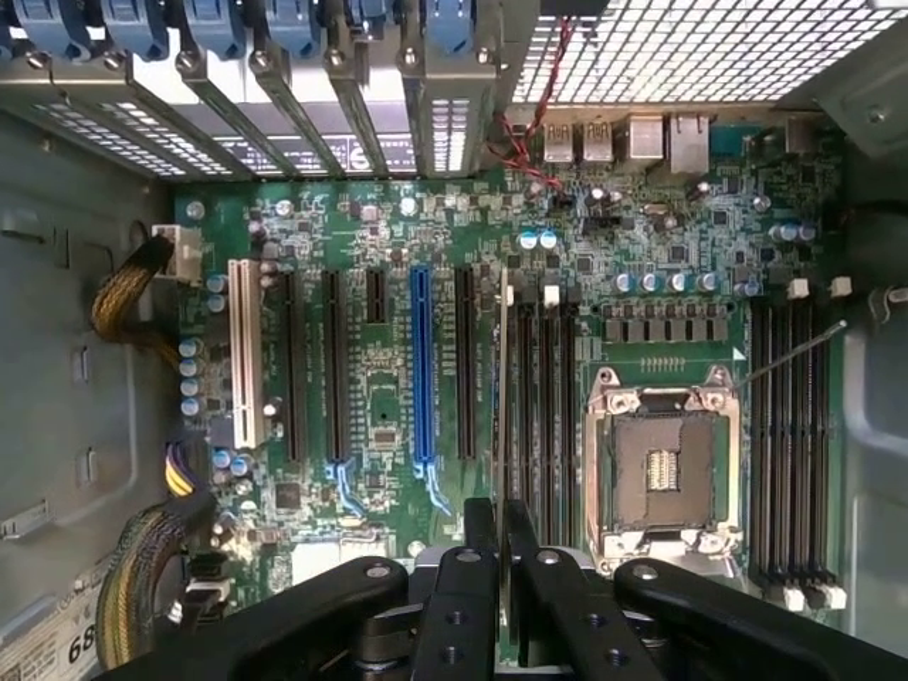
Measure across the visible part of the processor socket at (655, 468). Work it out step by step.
Physical size ≈ 7.7 cm
Endpoints: (583, 469), (739, 467)
Size in the image = √((739 - 583)² + (469 - 467)²) = 156 px
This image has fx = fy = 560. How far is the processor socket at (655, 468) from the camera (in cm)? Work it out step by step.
Distance from the camera = focal length × physical size / size in the image = 560 × 7.7 / 156 = 27.6 cm
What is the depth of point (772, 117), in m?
0.242
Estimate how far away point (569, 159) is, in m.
0.248
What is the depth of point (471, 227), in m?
0.266
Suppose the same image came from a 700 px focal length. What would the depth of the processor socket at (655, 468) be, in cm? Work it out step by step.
Distance from the camera = focal length × physical size / size in the image = 700 × 7.7 / 156 = 34.6 cm
